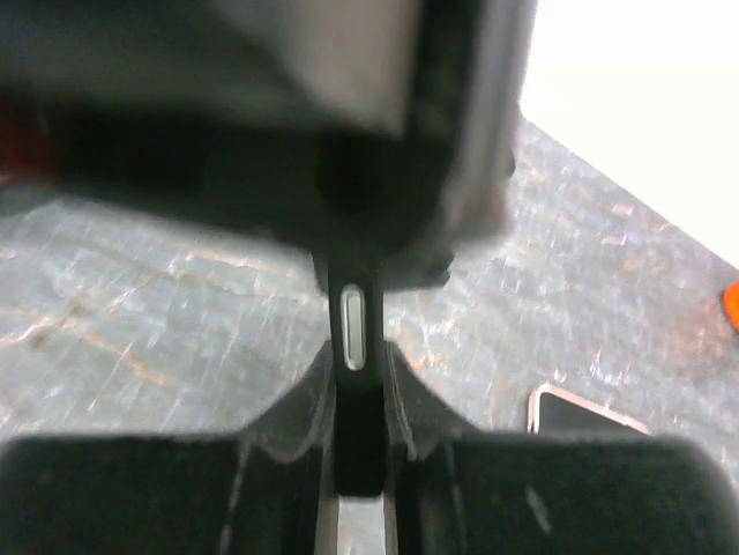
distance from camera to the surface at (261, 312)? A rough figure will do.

Around 31 cm

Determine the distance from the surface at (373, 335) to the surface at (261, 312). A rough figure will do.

Around 23 cm

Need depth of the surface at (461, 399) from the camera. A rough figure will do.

Around 33 cm

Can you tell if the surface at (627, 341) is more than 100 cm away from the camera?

No

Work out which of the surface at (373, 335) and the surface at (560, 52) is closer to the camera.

The surface at (373, 335)

